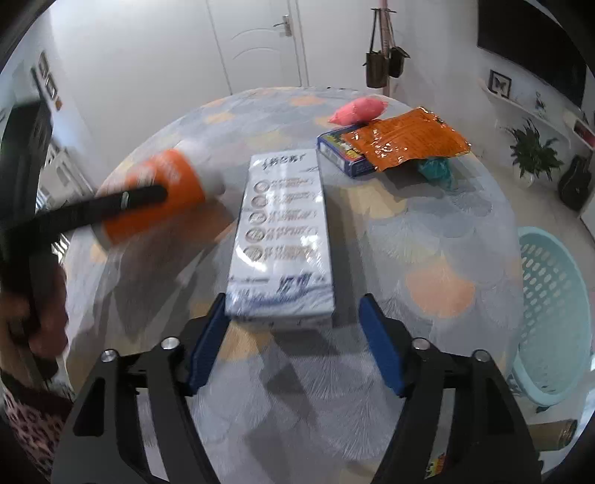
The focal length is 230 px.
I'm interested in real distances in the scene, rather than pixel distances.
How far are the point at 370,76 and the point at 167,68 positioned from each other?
4.876 feet

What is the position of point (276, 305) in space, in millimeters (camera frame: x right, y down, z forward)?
(-10, 30, 104)

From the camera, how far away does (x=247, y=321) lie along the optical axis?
107 millimetres

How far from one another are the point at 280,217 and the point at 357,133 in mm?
138

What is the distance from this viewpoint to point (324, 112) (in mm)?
291

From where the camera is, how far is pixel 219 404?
0.352ft

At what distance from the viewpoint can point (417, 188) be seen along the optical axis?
188mm

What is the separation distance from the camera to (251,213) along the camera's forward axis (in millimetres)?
140

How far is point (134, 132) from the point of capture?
3.890ft

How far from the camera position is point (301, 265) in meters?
0.115

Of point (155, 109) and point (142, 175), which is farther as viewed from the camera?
point (155, 109)

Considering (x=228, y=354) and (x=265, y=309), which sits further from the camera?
(x=228, y=354)

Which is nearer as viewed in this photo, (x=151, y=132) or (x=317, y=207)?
(x=317, y=207)

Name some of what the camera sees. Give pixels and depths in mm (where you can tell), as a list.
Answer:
- blue box (342,152): 202 mm
- foil bag (405,141): 176 mm
- cup (178,178): 161 mm
- pouch (359,110): 205 mm
- pale green basket (550,312)
- teal wad (435,167): 174 mm

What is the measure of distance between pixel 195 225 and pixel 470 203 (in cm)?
26.0

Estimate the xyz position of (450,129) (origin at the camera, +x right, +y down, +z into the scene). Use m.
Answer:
(0.152, -0.111, 0.170)

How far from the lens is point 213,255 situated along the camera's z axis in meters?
0.170

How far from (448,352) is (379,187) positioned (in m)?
0.147
